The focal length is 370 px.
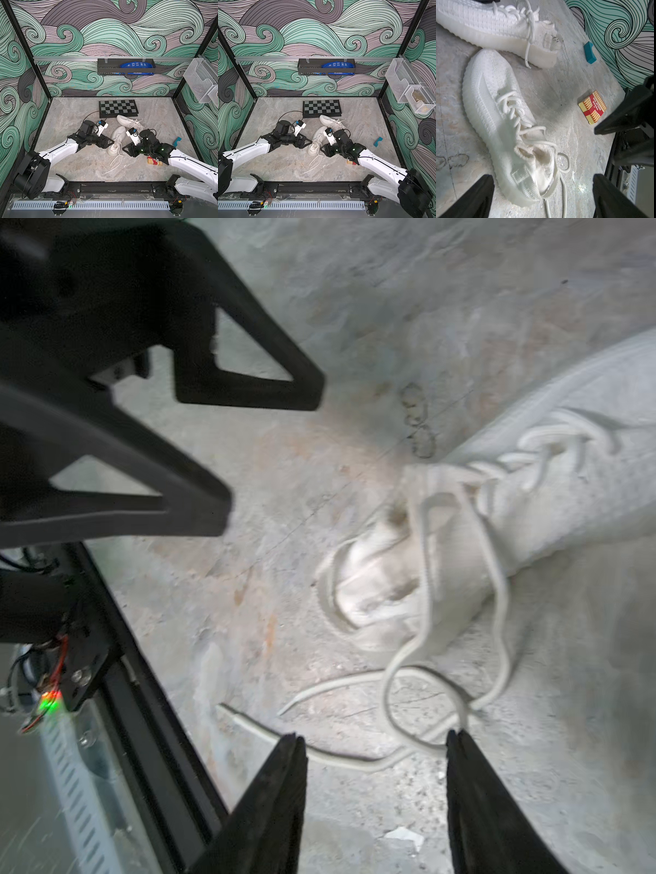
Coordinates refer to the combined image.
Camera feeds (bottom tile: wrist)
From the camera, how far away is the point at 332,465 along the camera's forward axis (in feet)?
0.913

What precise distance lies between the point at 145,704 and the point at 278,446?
227 mm

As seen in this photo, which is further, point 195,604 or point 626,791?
point 195,604

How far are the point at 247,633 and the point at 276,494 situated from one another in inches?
4.02

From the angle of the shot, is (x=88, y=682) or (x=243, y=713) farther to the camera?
(x=88, y=682)

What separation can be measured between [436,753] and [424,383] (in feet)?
0.715

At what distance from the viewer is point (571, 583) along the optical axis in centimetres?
17.5

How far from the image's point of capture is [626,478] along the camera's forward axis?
0.146 m

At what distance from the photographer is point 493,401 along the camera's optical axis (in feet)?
0.720

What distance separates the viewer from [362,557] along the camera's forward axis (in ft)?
0.556

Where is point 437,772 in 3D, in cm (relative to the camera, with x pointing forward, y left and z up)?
(19.0, -5.9, -11.1)

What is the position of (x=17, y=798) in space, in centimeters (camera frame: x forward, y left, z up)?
(37.2, 28.0, -21.4)

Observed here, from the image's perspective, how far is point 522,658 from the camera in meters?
0.179

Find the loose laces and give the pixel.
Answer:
(401,690)

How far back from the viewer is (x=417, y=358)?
26.0 cm

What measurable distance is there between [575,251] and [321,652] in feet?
0.944

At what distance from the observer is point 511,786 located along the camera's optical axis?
171 mm

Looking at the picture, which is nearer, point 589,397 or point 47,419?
point 47,419
